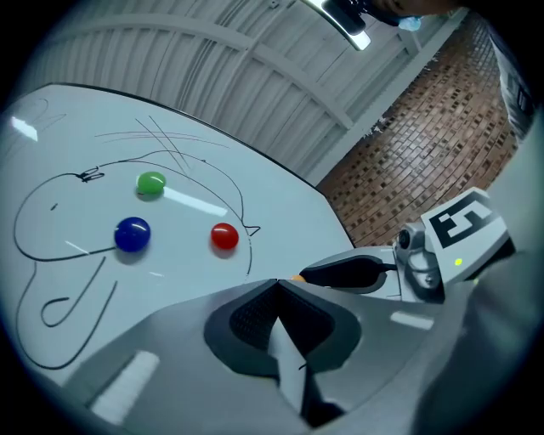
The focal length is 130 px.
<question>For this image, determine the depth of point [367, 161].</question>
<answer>Approx. 97.5 centimetres</answer>
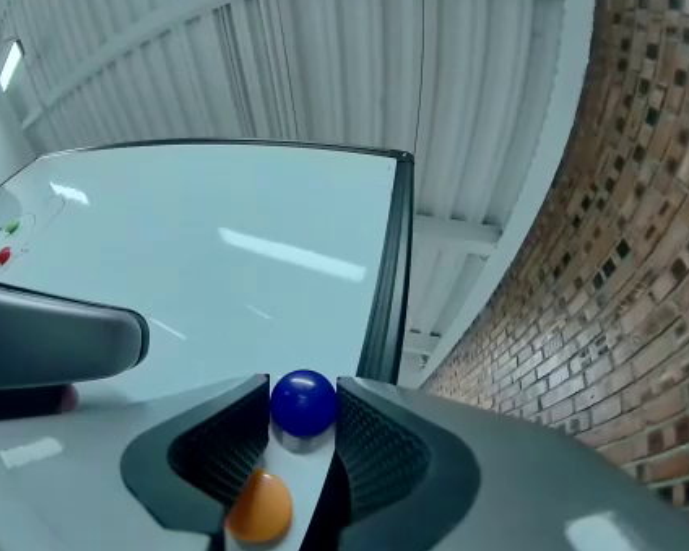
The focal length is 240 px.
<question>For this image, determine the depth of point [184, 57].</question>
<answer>Approx. 103.5 centimetres</answer>
